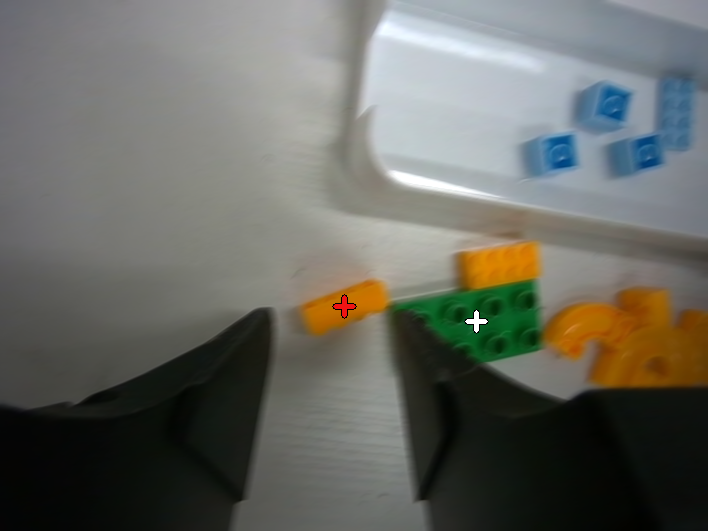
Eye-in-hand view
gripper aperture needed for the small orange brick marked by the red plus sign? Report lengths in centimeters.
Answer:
1.2 cm
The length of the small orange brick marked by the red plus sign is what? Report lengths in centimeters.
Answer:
3.2 cm
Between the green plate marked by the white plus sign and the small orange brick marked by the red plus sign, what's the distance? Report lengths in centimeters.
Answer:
5.6 cm
